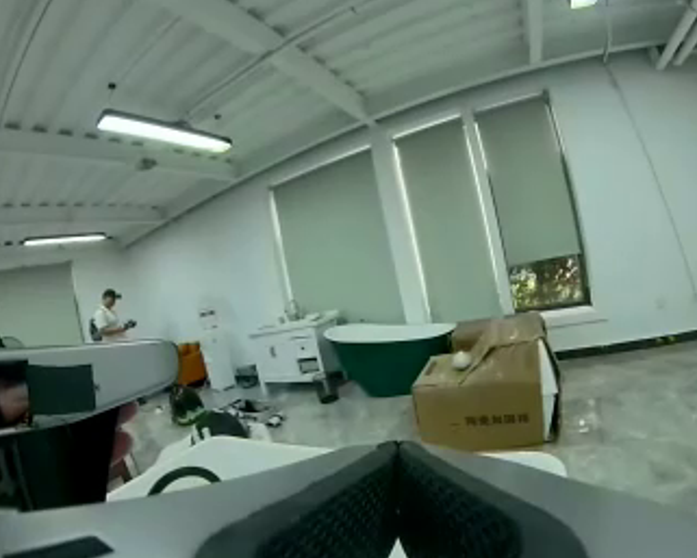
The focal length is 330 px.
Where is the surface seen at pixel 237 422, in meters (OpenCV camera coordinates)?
(-0.617, 0.768, 1.692)

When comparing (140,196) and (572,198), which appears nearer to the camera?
(572,198)

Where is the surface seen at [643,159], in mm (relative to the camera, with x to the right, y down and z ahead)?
(2425, -1042, 1990)

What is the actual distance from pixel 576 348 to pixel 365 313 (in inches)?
85.41

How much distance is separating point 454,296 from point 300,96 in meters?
2.357

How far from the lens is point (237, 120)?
2.959 meters

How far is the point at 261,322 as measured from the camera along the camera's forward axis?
4.228 meters

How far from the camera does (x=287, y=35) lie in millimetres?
1958

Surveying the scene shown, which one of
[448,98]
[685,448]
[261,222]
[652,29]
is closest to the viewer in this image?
[685,448]

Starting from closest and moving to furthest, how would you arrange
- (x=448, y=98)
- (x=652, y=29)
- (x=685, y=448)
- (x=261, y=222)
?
(x=685, y=448) < (x=652, y=29) < (x=448, y=98) < (x=261, y=222)

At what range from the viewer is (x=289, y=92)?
265.6 cm

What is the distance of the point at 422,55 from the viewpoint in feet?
7.696

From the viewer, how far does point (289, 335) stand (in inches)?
134.71

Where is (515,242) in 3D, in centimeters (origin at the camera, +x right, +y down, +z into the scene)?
(152.1, -35.0, 273.9)

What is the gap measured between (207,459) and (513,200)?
2.950 meters

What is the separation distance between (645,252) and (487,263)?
1.427m

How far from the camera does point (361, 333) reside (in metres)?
3.188

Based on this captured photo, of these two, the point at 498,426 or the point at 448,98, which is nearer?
the point at 498,426

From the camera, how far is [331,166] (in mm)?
3673

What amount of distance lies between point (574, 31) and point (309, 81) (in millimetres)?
2182

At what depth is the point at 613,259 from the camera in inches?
87.97

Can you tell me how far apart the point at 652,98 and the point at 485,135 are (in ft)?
5.162

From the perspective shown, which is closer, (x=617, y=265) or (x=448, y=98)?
(x=617, y=265)
